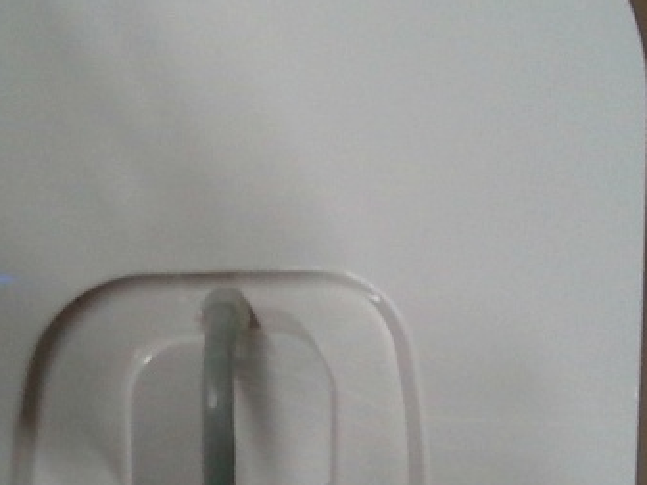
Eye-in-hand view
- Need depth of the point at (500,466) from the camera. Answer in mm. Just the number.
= 190
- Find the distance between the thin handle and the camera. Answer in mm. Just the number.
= 147
